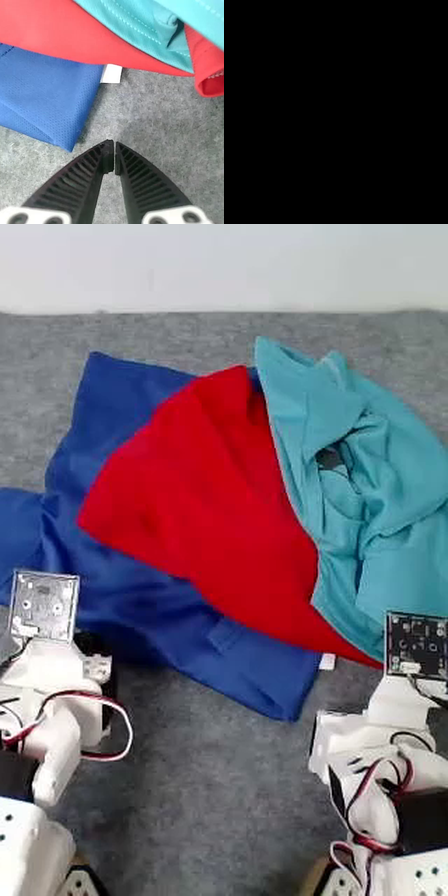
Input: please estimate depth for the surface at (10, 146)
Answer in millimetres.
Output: 157 millimetres
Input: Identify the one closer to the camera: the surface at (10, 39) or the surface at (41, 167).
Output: the surface at (10, 39)
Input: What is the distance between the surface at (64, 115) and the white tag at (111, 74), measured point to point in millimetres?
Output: 40 millimetres
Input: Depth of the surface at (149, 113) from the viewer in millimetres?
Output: 136 millimetres
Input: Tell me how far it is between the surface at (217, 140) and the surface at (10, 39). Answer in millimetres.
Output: 137 millimetres
